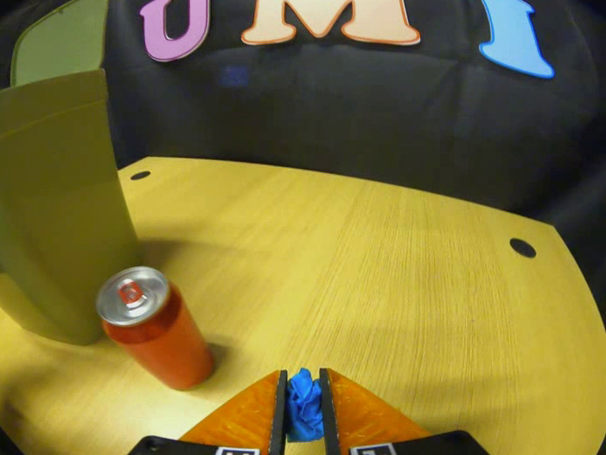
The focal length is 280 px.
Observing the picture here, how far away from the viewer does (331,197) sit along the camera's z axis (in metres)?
0.50

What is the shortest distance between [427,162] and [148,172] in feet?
2.28

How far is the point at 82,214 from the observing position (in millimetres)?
199

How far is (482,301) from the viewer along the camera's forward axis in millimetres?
261

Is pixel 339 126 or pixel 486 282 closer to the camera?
pixel 486 282

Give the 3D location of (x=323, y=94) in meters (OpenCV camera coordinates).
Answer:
(0.042, -0.313, 0.505)

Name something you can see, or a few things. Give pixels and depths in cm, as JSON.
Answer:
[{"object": "blue crumpled paper", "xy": [304, 415], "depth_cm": 9.3}, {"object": "pale wooden table", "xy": [371, 278], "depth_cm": 30.3}]

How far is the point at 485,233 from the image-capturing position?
398 mm

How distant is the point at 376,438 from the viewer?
63mm

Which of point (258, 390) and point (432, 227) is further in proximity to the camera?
point (432, 227)

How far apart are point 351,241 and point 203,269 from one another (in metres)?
0.20

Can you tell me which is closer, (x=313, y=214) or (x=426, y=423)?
(x=426, y=423)

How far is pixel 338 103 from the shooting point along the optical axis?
506mm

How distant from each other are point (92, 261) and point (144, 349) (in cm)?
14.5

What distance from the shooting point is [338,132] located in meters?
0.55

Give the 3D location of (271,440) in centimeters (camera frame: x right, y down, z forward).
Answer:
(-1.1, 8.0, 6.4)

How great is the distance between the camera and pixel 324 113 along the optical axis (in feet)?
1.74

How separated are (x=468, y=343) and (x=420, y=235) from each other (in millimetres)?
210
